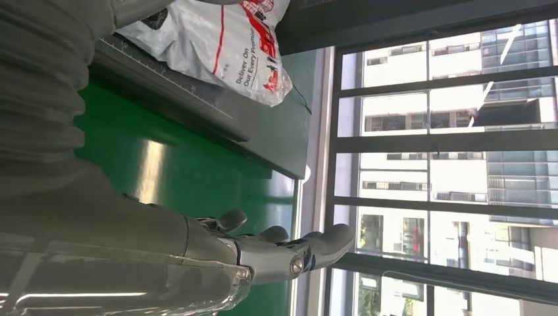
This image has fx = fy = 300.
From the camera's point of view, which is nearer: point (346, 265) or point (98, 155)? point (98, 155)
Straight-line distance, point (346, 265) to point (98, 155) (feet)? 8.2 ft
